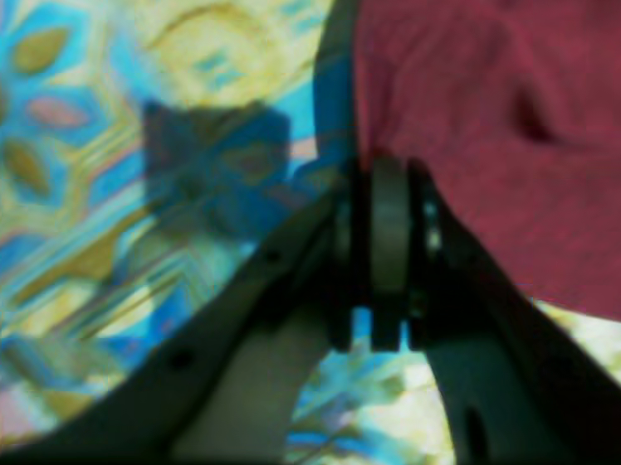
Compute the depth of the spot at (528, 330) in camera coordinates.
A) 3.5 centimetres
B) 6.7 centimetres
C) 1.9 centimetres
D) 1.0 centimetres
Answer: B
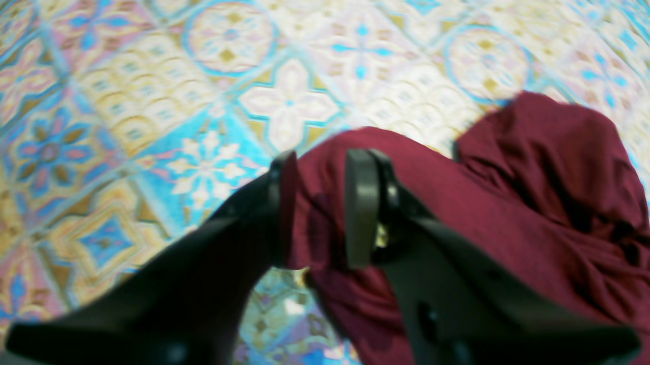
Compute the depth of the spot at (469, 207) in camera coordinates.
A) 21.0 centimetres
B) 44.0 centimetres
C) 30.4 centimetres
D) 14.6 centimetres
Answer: A
